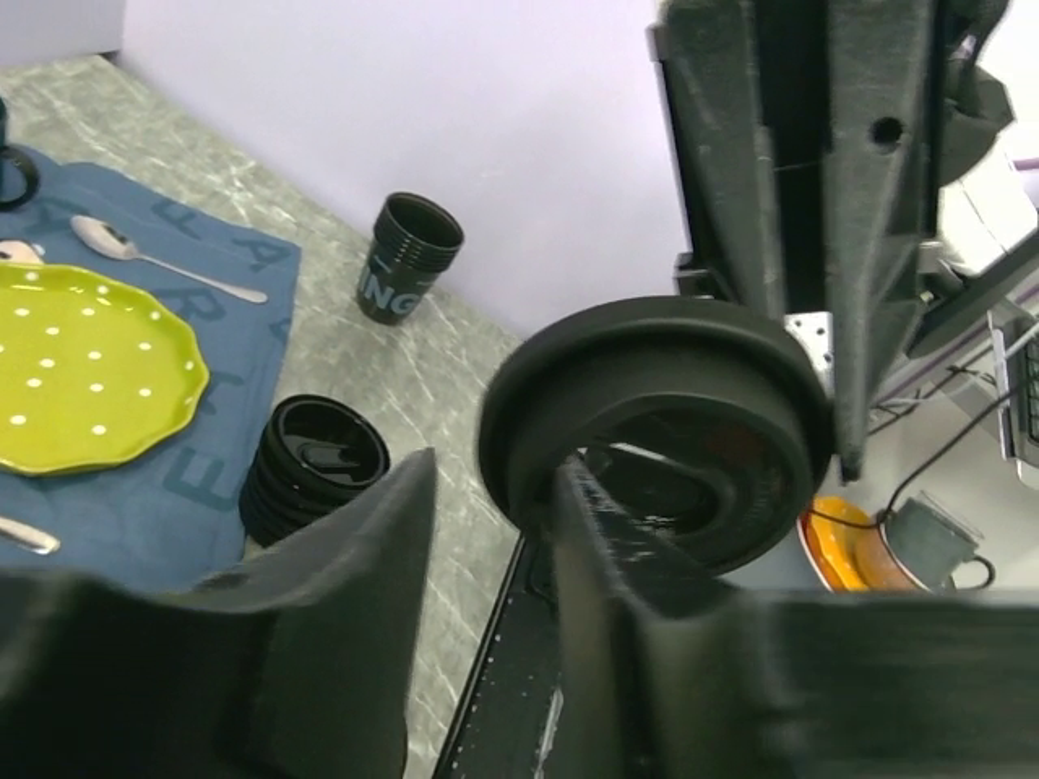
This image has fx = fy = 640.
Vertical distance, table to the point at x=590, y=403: 37.2 centimeters
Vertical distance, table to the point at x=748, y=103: 42.5 centimeters
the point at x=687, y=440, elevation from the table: 37.4 centimeters
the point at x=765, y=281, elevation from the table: 39.9 centimeters
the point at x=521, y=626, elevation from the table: 0.0 centimeters
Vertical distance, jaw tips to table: 34.1 centimeters
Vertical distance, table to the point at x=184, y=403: 1.7 centimeters
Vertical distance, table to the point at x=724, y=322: 39.7 centimeters
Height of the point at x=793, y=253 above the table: 39.8 centimeters
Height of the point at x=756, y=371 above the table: 39.2 centimeters
